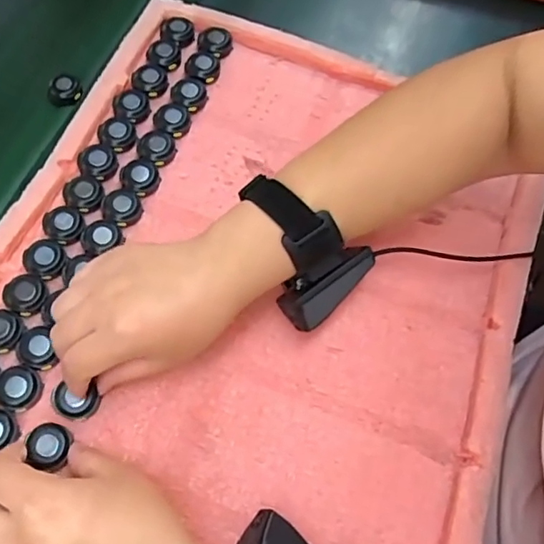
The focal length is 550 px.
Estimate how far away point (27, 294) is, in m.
0.387
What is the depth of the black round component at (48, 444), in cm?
35.5
